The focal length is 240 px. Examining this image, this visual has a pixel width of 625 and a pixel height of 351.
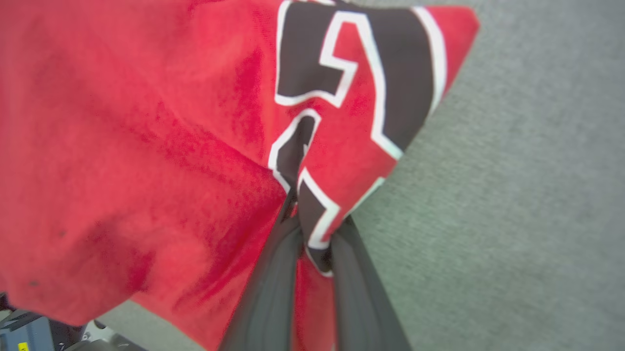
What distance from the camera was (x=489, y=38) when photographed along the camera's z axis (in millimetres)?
98

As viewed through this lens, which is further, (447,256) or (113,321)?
(113,321)

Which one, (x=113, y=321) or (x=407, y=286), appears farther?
(x=113, y=321)

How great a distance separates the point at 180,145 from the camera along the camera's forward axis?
0.110 meters

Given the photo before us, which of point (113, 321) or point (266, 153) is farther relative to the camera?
point (113, 321)

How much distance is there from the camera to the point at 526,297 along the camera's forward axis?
0.343ft

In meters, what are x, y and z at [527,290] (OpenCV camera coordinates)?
(0.099, 0.054, 0.104)

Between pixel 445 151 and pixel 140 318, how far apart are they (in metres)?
0.178

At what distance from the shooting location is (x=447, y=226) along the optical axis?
0.103 m

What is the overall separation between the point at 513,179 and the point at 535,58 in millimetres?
53

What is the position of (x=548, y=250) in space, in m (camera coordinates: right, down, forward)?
(0.107, 0.035, 0.102)

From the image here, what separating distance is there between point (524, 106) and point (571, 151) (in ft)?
0.098

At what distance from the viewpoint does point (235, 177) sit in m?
0.108

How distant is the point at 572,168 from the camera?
0.099 metres

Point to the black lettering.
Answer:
(390, 73)

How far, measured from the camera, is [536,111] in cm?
9.9

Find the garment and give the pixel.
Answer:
(122, 146)

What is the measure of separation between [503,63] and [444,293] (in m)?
0.104

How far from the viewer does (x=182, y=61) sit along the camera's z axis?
10.2 centimetres
